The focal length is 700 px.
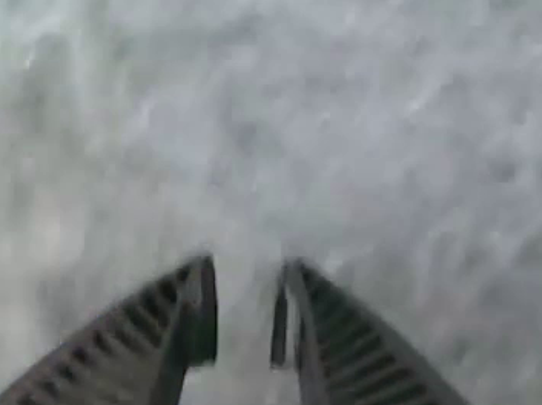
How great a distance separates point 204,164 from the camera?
7.03 inches

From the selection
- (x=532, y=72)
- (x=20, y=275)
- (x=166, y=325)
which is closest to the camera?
(x=166, y=325)

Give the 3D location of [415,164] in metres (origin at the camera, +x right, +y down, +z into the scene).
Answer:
(0.038, -0.010, 0.185)

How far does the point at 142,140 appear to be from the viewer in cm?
17.9

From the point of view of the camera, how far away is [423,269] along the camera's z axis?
0.175 m

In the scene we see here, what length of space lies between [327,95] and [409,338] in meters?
0.066

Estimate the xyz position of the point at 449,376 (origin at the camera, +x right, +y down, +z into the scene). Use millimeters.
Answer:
(41, 40, 168)

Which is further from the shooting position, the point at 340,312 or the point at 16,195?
the point at 16,195

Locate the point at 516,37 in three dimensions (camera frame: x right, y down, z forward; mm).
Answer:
(71, -48, 201)

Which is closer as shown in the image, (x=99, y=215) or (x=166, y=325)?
(x=166, y=325)

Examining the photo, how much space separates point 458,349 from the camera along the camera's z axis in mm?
170

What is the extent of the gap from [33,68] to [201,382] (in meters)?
0.093

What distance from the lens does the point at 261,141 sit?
7.17 inches

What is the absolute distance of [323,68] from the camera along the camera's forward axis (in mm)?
192

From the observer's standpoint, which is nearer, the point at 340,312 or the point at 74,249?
the point at 340,312

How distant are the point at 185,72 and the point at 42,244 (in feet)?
0.192

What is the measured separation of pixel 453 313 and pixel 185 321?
82 millimetres

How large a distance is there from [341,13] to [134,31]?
0.195 ft

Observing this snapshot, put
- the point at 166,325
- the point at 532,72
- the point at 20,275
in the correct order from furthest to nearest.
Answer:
the point at 532,72
the point at 20,275
the point at 166,325

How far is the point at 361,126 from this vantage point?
0.187m

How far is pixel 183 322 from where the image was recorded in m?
0.114

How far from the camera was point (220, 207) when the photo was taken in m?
0.175

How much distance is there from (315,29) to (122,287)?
0.089m
